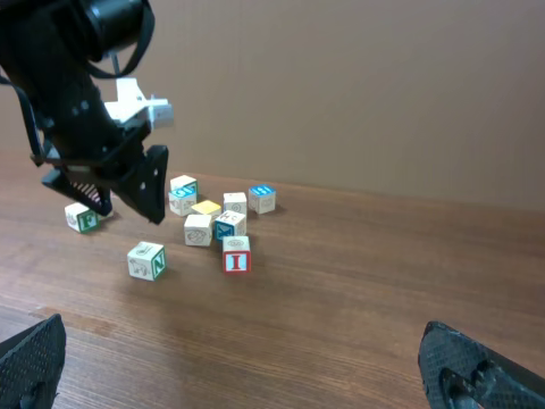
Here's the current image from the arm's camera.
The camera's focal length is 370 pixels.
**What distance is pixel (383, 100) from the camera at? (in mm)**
554

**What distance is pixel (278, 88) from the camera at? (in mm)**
577

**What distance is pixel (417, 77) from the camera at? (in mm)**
531

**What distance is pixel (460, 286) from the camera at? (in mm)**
407

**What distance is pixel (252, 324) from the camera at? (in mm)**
343

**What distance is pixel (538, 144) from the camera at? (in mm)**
538

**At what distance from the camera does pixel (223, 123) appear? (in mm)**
623

